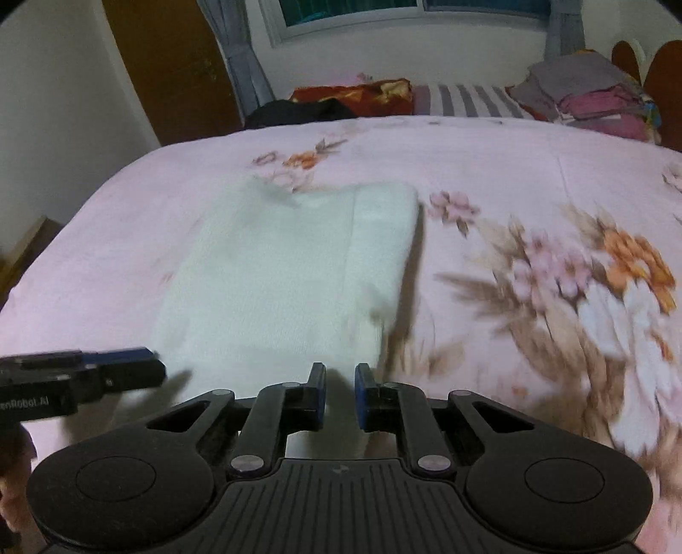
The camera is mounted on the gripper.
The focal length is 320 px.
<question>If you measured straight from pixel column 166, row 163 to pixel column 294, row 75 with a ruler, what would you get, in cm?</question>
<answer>152.1 centimeters</answer>
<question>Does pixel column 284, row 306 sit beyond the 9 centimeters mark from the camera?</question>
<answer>yes</answer>
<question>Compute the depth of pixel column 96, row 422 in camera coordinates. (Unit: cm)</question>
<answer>18.8 centimeters</answer>
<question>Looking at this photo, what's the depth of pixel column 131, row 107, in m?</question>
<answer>1.762 meters</answer>
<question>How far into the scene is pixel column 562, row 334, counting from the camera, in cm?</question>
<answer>17.0 centimeters</answer>
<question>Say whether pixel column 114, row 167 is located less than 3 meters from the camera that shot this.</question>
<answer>yes</answer>
